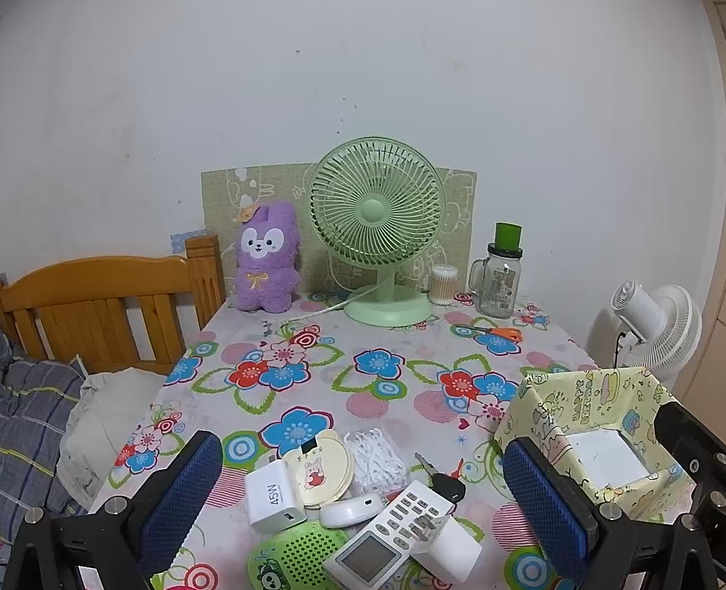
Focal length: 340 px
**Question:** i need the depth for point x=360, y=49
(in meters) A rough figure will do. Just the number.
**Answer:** 0.58

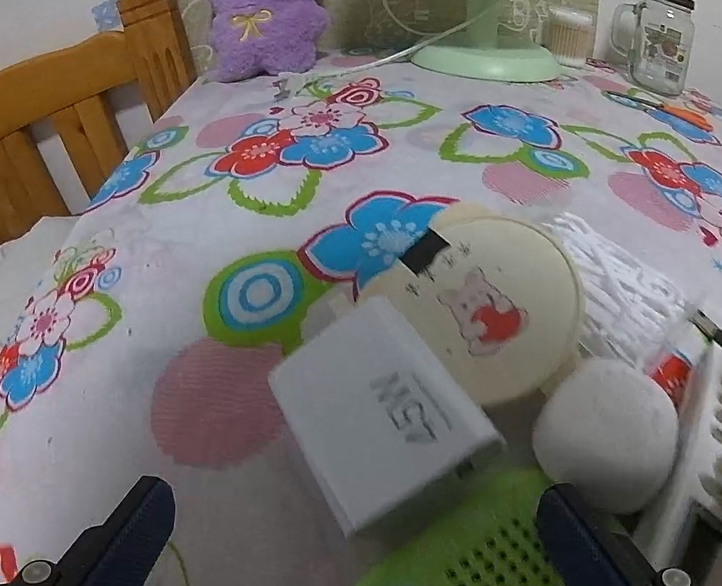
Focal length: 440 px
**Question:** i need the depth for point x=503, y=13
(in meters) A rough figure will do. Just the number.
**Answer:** 0.49

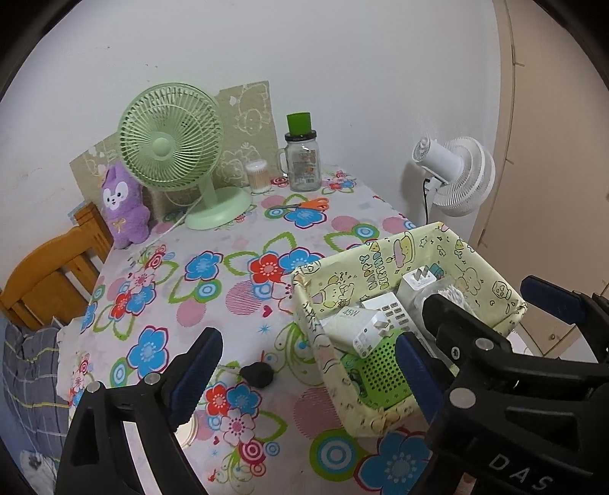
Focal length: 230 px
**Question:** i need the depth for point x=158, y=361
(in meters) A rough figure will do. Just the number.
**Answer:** 0.26

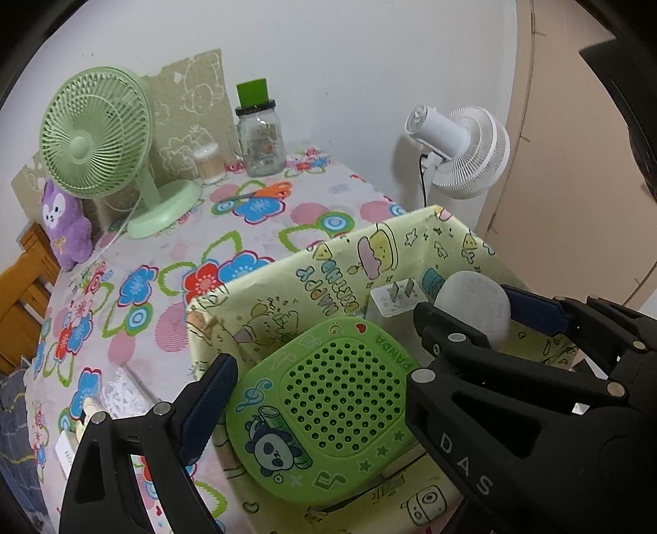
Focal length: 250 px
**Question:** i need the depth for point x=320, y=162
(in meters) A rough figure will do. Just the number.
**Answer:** 0.46

